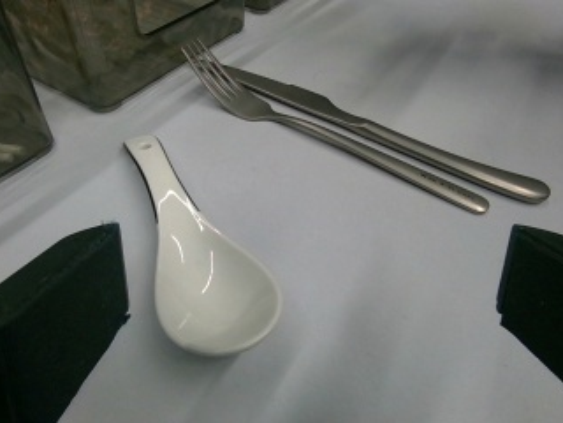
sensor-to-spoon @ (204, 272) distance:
158 mm
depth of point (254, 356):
140 mm
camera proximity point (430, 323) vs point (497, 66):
Point (430, 323)
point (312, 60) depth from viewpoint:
289 mm
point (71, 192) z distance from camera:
181 mm
